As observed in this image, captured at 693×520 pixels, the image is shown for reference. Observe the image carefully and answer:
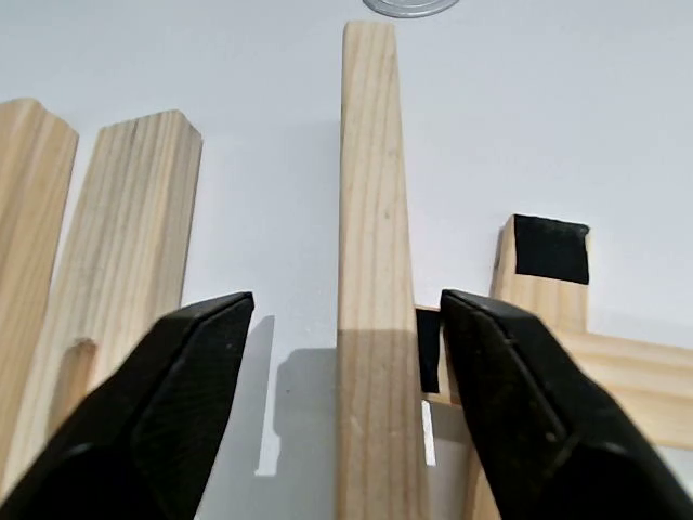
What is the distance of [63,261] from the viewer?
0.119 m

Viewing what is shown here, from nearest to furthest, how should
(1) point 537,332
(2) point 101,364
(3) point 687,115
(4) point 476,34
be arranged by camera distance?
(1) point 537,332
(2) point 101,364
(3) point 687,115
(4) point 476,34

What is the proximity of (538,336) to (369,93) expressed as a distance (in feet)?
0.291

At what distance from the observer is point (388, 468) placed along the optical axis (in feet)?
0.227

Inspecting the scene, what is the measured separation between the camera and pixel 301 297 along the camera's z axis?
0.409ft

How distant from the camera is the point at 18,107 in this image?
13.9cm

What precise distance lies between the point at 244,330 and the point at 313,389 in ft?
0.112

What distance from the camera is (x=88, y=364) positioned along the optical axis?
106mm

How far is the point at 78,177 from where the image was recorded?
0.513 feet

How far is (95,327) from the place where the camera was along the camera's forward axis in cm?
11.0

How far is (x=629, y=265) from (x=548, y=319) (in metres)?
0.041

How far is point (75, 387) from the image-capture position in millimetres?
104

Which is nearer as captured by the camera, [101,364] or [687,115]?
[101,364]

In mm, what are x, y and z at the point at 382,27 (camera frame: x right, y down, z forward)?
(13, -90, 118)

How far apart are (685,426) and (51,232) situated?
0.231 m

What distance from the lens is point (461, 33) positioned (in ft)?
0.533

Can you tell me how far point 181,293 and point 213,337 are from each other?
0.066m

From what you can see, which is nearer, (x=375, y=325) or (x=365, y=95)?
(x=375, y=325)

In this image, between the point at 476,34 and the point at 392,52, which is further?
the point at 476,34

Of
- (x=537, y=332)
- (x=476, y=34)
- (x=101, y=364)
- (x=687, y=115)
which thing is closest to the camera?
(x=537, y=332)

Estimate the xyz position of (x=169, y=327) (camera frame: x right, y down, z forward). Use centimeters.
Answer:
(-3.7, 1.0, 6.9)

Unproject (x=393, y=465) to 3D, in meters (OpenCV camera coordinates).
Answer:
(0.010, 0.039, 0.069)

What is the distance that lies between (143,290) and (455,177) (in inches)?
4.91
